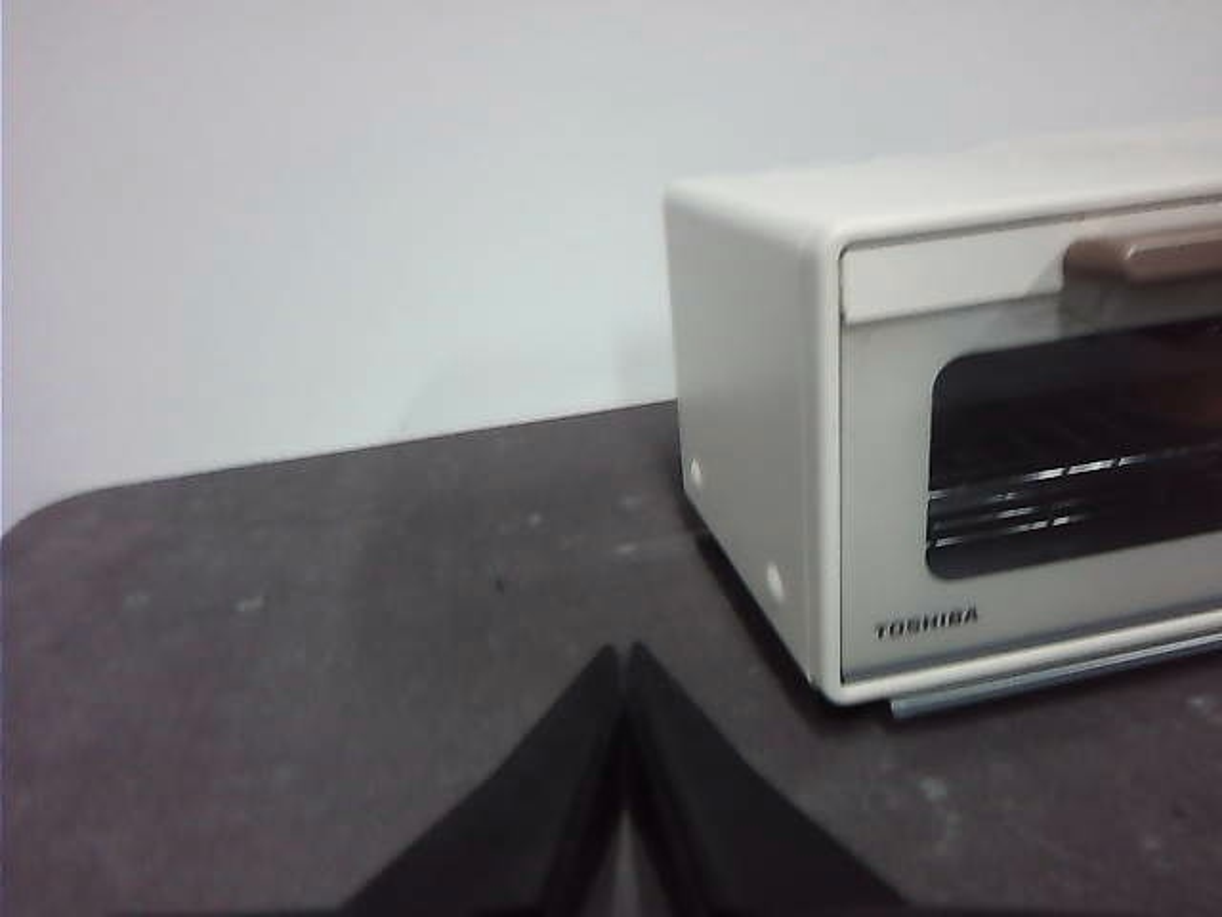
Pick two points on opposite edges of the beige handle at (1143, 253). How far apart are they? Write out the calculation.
Real size ~ 1.5 cm
Opposite edges: (1141, 233), (1146, 283)
Apparent size = sqrt((1146 - 1141)**2 + (283 - 233)**2) = 50 px
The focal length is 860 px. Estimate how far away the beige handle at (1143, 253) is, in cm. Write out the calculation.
Depth = focal length * real size / apparent size = 860 * 1.5 / 50 = 25.8 cm
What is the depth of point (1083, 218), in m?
0.28
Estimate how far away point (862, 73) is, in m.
0.69
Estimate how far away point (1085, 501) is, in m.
0.32
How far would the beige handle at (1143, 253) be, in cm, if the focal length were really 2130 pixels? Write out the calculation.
Depth = focal length * real size / apparent size = 2130 * 1.5 / 50 = 63.9 cm
